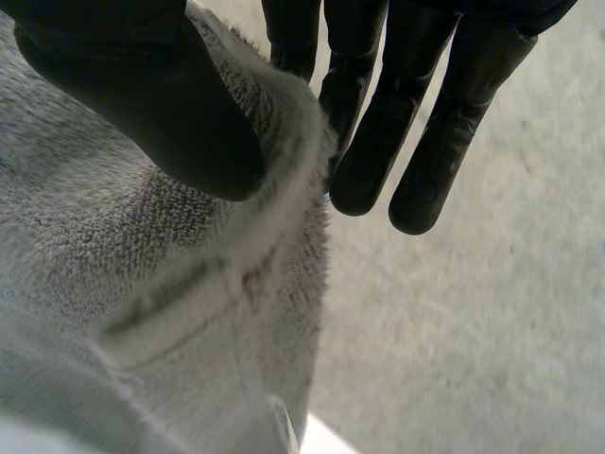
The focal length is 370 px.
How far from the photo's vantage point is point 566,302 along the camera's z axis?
25.25 inches

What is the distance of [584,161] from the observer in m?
0.599

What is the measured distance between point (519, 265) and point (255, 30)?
64.3 cm

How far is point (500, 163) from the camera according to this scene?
63.6 cm

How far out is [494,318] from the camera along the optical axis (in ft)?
2.205

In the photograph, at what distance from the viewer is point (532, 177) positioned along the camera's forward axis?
0.622m

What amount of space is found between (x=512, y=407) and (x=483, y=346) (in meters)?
0.136

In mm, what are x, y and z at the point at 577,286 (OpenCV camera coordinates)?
(477, 107, 633)

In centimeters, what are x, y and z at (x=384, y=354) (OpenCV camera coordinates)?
(16.6, 25.3, 72.3)

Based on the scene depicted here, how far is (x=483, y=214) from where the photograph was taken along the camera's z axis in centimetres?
65.8

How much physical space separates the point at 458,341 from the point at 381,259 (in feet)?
0.699

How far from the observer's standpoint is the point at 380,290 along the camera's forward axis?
2.314 ft

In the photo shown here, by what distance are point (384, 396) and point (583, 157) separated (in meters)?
0.538

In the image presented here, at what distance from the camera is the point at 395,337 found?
72.3cm

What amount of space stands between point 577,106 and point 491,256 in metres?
0.275

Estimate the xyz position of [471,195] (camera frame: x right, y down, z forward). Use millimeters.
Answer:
(305, -51, 658)

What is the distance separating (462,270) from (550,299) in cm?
15.2

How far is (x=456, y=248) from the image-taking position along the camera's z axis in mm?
680
